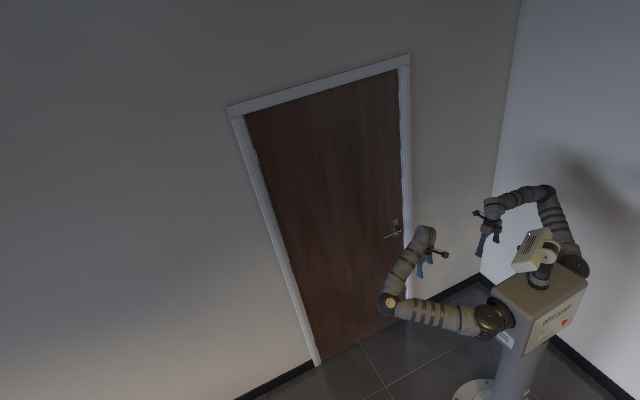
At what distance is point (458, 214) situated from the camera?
2303mm

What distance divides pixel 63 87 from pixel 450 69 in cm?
169.5

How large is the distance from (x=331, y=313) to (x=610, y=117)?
1892 millimetres

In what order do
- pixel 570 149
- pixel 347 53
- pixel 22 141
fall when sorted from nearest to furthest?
1. pixel 22 141
2. pixel 347 53
3. pixel 570 149

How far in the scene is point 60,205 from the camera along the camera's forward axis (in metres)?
1.266

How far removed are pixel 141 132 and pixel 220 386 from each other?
1759mm

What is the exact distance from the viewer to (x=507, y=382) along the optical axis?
1564 millimetres

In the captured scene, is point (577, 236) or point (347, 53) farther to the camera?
point (577, 236)

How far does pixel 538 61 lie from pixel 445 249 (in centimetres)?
134.7

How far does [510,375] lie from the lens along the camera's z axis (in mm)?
1522

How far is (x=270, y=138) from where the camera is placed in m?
1.481

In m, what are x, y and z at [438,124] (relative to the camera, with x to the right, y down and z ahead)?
(0.675, -0.430, 1.836)

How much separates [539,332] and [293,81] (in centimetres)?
140.8

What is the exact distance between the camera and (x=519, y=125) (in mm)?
1937

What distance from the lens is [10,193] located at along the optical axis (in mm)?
1182

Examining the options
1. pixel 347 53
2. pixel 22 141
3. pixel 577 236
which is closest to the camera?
pixel 22 141

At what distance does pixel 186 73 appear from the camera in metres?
1.224

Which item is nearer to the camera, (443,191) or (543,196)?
(543,196)

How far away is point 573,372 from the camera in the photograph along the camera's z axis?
2141 millimetres

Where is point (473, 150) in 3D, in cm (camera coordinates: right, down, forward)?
(97.7, -31.5, 205.2)

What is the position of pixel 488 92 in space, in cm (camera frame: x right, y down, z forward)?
(97.8, -62.4, 187.2)

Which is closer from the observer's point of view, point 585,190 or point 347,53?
point 347,53

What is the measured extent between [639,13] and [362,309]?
212.8 centimetres
